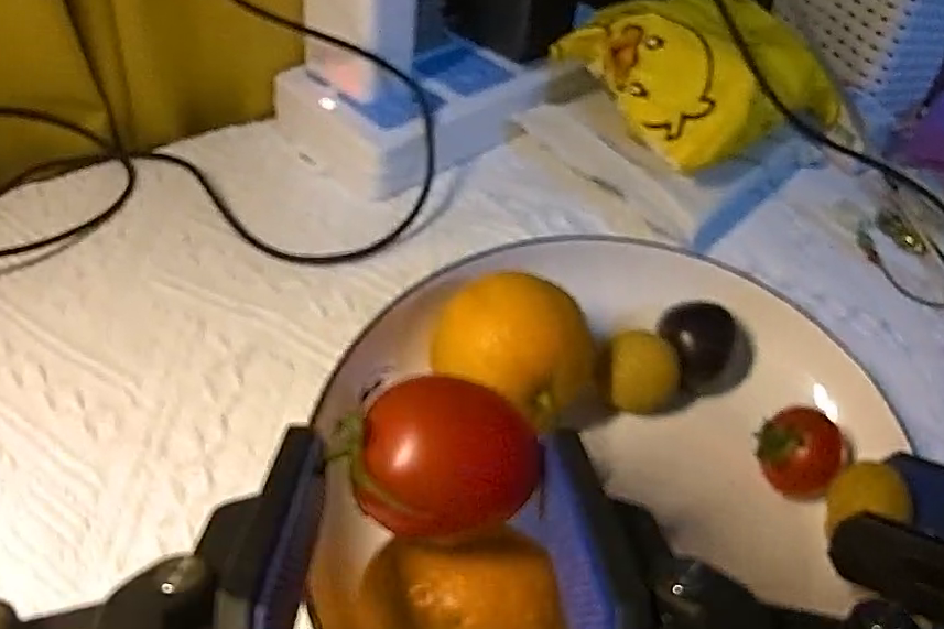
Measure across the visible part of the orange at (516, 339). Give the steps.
Real size ~ 4.4 cm
Opposite edges: (448, 300), (591, 383)
Size in pixels = sqrt((591 - 448)**2 + (383 - 300)**2) = 165 px
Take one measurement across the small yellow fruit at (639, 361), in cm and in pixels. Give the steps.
Real size ~ 2.4 cm
Opposite edges: (639, 329), (639, 413)
Size in pixels = 413 - 329 = 84 px
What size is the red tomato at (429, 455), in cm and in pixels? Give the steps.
Real size ~ 3.3 cm
Opposite edges: (352, 464), (538, 443)
Size in pixels = sqrt((538 - 352)**2 + (464 - 443)**2) = 187 px
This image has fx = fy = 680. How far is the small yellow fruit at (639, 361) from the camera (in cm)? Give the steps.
Distance from the camera = focal length * real size / size in pixels = 680 * 2.4 / 84 = 19.4 cm
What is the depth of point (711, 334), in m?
0.19
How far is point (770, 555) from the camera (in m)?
0.16
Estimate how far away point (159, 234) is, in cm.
23.9
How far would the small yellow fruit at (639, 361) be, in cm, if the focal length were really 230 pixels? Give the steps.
Distance from the camera = focal length * real size / size in pixels = 230 * 2.4 / 84 = 6.6 cm
